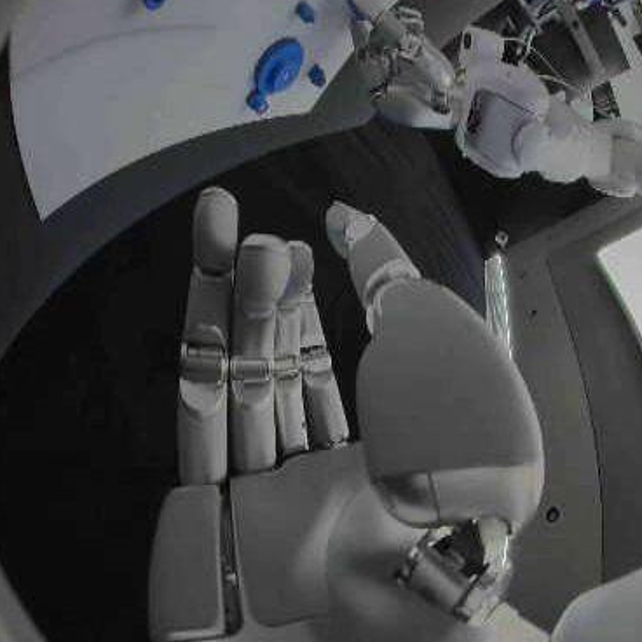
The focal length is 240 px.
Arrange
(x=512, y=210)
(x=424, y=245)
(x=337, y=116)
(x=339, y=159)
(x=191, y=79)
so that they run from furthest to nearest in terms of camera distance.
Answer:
(x=512, y=210) > (x=424, y=245) > (x=339, y=159) > (x=337, y=116) > (x=191, y=79)

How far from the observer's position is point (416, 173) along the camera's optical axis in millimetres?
1687

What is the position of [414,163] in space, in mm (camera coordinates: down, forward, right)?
(-1097, 1734, 784)

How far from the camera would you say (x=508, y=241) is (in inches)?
84.21

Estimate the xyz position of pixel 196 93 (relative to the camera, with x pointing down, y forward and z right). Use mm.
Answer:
(-162, 159, -119)

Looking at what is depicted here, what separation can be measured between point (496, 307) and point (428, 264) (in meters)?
1.05

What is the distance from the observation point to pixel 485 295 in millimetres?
2036

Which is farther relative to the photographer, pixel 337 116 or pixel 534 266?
pixel 534 266

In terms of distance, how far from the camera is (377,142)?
53.82 inches

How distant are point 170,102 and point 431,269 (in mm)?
1525

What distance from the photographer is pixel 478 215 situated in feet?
7.41

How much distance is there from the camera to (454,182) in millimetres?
2296

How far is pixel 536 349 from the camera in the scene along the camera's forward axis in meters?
1.20

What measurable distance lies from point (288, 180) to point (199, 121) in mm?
655

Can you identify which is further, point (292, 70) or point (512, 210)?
point (512, 210)

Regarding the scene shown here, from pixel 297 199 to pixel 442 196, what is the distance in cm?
188.8

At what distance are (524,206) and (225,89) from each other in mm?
3053

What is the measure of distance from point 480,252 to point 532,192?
34.65 inches

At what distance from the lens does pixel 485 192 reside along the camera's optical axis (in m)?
2.12

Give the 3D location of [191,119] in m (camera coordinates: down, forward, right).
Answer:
(-0.157, 0.183, -0.135)

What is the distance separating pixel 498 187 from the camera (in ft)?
6.59

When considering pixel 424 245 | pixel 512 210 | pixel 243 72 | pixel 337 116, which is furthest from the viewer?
pixel 512 210

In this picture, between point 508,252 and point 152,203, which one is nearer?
point 152,203
